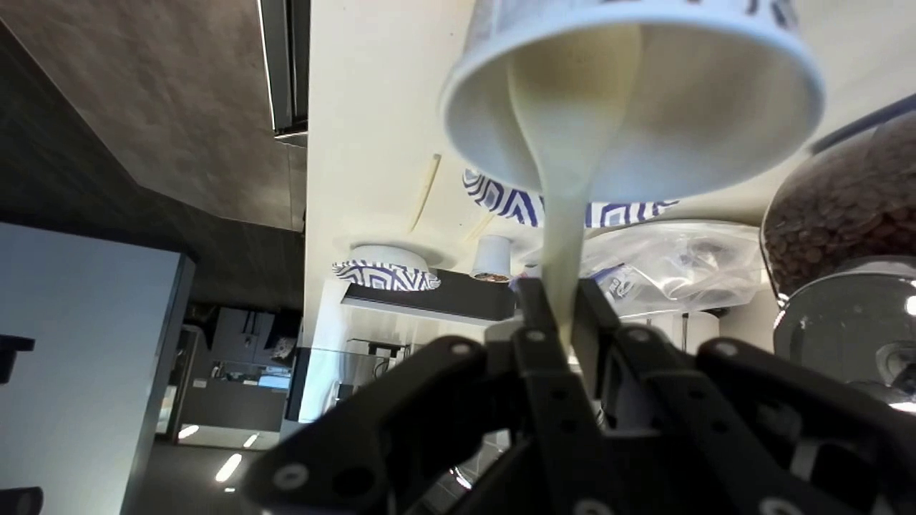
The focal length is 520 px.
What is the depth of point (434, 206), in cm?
52.9
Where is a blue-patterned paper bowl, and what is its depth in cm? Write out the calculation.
Position in the image: (383, 267)
Edge pixels: (338, 262), (433, 273)
Size in the image = √((433 − 338)² + (273 − 262)²) = 96 px
Actual size ≈ 12.3 cm
Distance = focal length × actual size / size in the image = 520 × 12.3 / 96 = 66.6 cm
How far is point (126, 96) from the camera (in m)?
2.333
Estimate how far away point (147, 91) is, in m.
2.261
